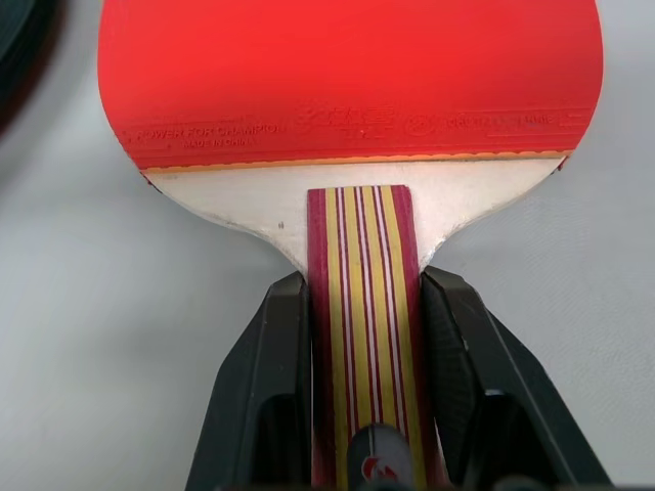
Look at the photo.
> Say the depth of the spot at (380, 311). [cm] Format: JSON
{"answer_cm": 8.0}
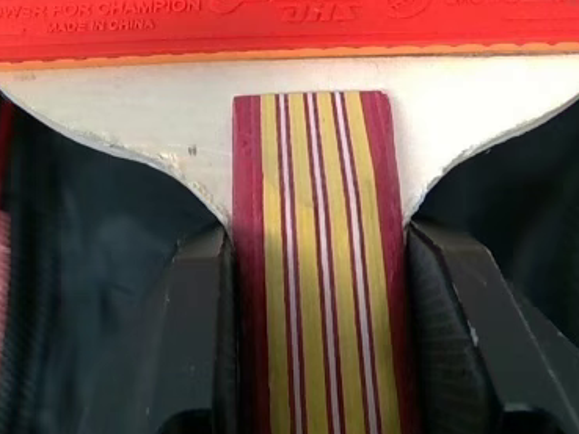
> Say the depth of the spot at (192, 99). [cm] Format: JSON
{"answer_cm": 9.9}
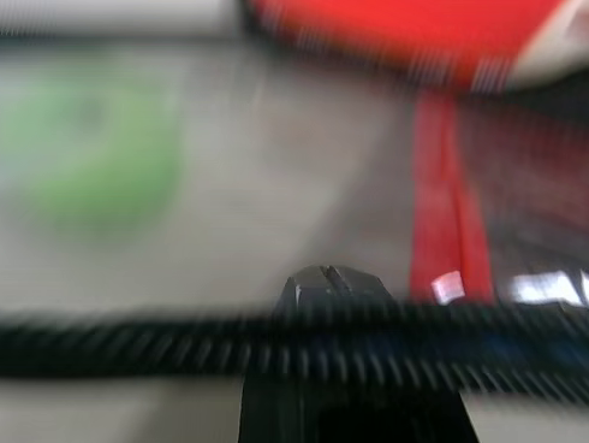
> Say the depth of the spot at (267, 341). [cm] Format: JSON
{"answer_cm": 8.4}
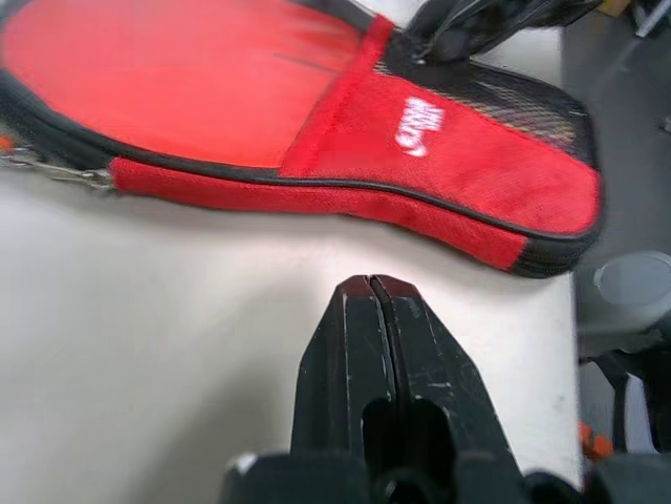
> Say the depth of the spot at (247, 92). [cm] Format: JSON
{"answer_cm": 15.8}
